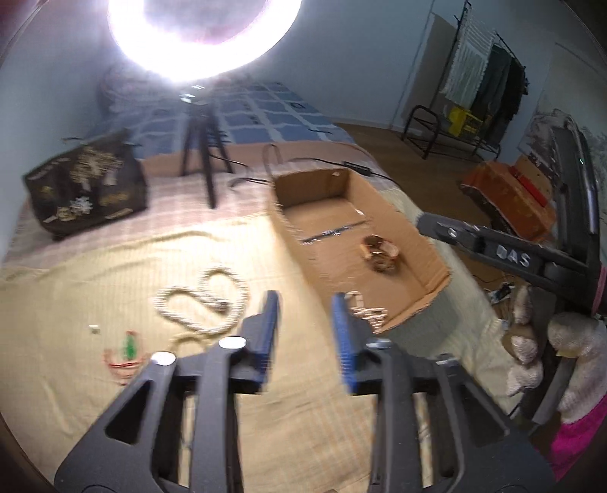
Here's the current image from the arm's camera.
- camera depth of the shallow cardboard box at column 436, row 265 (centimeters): 30.1
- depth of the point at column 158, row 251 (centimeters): 29.0
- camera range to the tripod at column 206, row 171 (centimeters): 35.7
